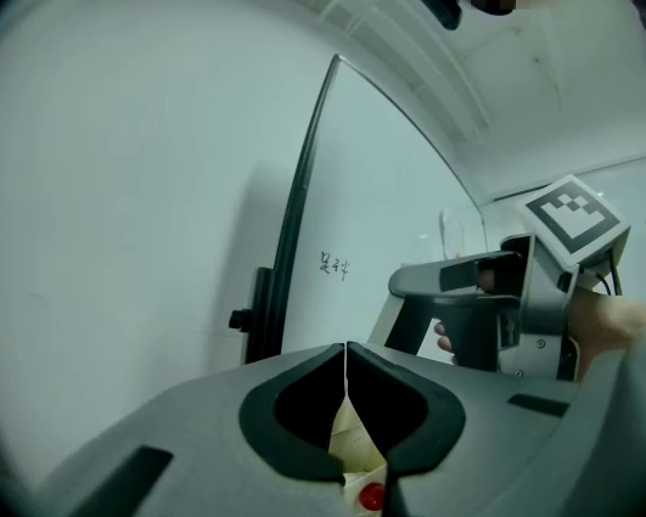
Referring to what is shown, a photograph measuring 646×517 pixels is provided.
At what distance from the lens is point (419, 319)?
0.15 m

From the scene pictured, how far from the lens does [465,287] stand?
103 millimetres

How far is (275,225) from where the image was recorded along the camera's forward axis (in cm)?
53.3

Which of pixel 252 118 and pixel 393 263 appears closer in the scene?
pixel 393 263

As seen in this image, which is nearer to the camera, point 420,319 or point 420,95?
point 420,319

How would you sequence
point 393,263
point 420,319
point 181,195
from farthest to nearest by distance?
point 181,195, point 393,263, point 420,319

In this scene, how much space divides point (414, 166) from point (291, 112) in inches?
20.78

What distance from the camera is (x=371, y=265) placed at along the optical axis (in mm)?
290

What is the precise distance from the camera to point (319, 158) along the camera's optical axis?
10.04 inches

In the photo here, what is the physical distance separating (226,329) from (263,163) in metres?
0.49

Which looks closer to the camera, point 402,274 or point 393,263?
point 402,274

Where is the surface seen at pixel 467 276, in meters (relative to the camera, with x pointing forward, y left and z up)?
(0.104, -0.099, -0.013)

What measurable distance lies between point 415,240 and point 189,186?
1.915 feet

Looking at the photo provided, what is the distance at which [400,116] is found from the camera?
451mm

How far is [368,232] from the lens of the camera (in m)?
0.29

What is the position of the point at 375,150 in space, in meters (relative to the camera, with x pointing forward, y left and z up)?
(0.340, -0.107, 0.228)

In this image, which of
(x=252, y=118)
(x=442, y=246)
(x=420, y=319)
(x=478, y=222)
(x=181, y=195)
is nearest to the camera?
(x=420, y=319)

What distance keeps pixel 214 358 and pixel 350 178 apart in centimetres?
52.2

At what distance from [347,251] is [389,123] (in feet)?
1.32

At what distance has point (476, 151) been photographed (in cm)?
176.8

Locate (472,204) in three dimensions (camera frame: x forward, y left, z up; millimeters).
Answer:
(809, -828, 296)

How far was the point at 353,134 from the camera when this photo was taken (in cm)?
30.8

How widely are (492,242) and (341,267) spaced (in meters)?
1.47
